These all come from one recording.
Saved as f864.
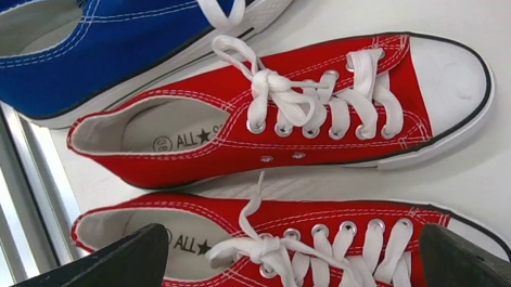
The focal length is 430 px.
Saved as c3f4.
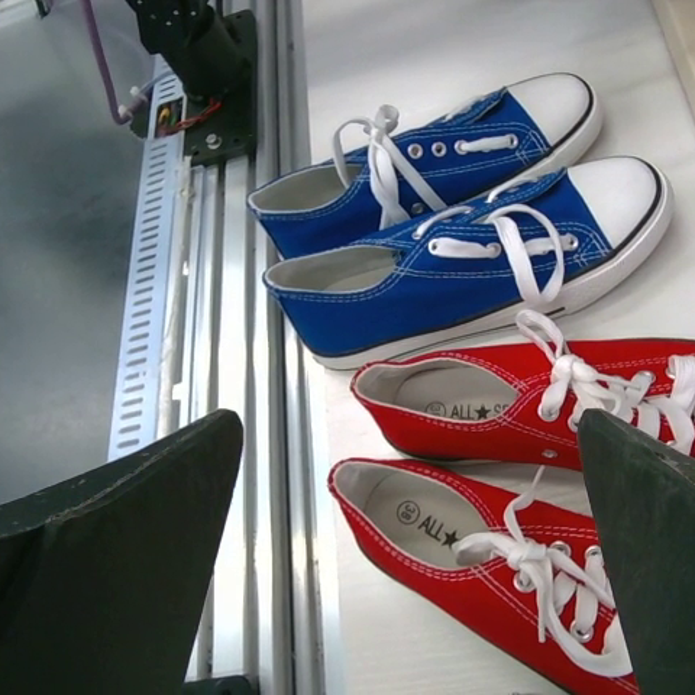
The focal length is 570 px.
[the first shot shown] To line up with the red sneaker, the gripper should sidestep right.
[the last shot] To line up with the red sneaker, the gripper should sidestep right.
